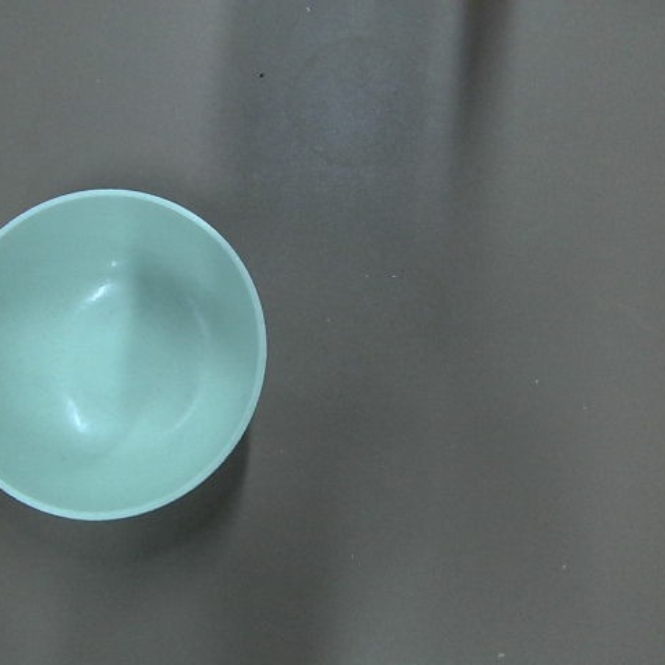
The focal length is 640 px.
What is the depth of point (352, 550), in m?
0.294
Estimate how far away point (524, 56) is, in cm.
32.2
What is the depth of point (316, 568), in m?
0.294
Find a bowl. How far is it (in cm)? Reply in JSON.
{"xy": [103, 352], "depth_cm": 31.1}
